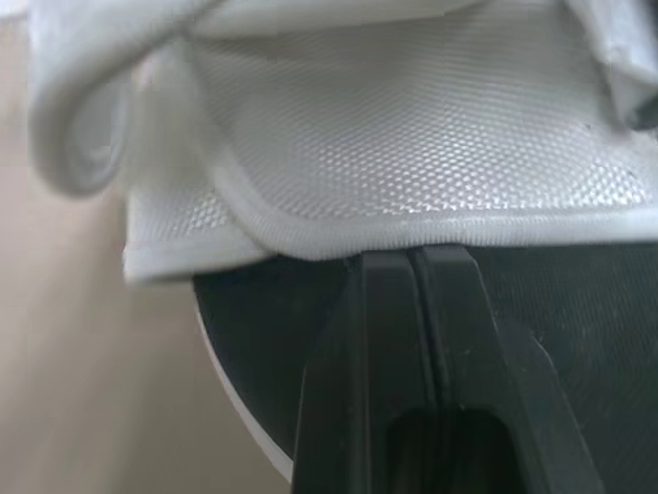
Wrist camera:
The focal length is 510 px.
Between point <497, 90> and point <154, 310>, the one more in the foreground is point <497, 90>.
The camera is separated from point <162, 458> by eleven centimetres.
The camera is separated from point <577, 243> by nine centimetres.
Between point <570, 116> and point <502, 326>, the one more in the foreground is point <502, 326>.
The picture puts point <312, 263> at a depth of ten centimetres.
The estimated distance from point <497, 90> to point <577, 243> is three centimetres.
